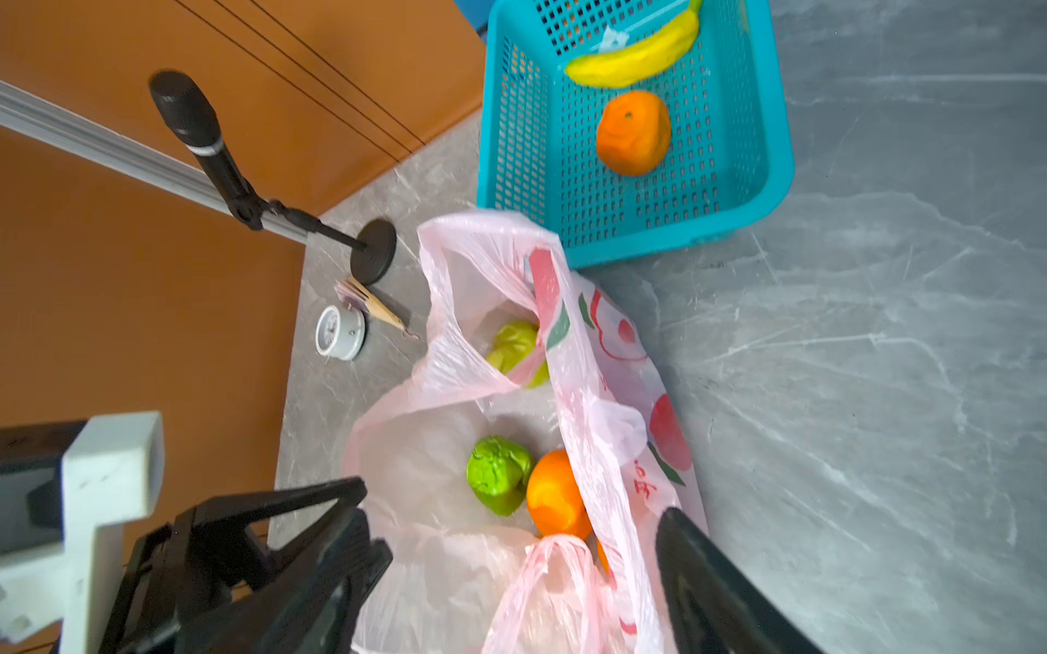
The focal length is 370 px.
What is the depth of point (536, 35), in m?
0.470
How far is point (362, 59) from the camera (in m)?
0.537
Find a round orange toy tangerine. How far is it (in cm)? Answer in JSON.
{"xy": [634, 132], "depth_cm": 36.1}
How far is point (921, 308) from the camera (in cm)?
25.9
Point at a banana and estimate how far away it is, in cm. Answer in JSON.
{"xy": [619, 69], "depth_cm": 41.4}
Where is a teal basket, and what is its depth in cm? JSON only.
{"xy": [721, 180], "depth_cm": 35.0}
